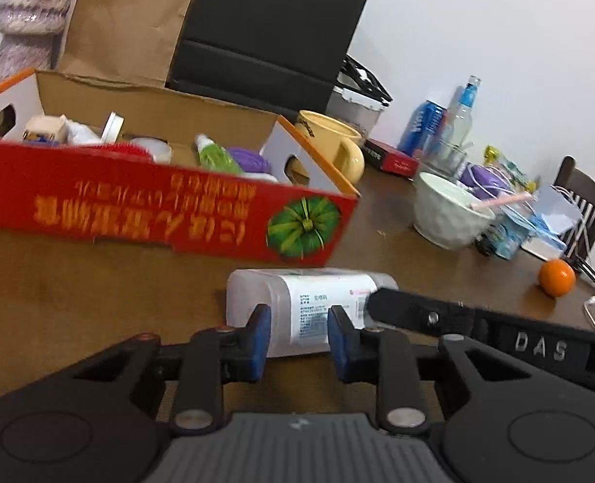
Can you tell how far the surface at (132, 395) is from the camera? About 6.7 centimeters.
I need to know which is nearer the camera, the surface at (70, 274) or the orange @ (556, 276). The surface at (70, 274).
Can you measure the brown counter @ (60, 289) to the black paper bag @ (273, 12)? About 47.7 centimeters.
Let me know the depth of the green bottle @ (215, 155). About 37.3 centimeters.
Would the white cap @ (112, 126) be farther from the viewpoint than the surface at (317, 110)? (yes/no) No.
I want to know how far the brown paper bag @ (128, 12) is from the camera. About 43.9 centimeters.
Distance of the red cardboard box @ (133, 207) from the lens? About 21.9 centimeters.
